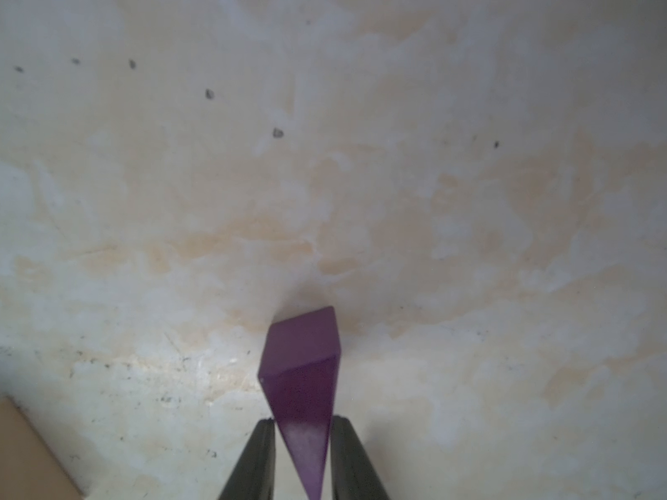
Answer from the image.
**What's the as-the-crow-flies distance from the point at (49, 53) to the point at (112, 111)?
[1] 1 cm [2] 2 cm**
2

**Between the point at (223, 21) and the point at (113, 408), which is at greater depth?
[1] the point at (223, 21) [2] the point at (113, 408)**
2

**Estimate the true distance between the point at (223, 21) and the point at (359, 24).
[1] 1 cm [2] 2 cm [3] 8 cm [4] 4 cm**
4

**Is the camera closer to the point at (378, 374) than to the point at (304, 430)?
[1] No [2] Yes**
1

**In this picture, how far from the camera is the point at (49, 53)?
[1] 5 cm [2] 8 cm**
2

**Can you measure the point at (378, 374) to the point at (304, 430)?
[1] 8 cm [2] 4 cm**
2

